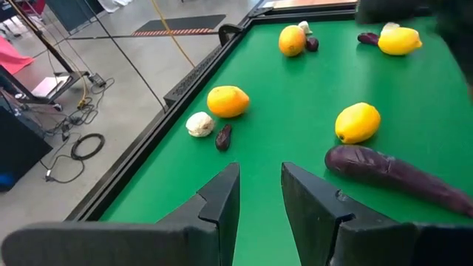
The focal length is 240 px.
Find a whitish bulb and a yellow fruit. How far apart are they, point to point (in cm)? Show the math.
Whitish bulb: pixel (199, 124), depth: about 40.7 cm
Yellow fruit: pixel (358, 119), depth: about 32.1 cm
Gap across the image: about 22.7 cm
Depth gap = 40.7 - 32.1 = 8.6 cm
Total distance = sqrt(gap across the image^2 + depth gap^2) = sqrt(22.7^2 + 8.6^2) = 24.3 cm
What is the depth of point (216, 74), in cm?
57.4
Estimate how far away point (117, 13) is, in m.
4.717
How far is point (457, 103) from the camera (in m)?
0.350
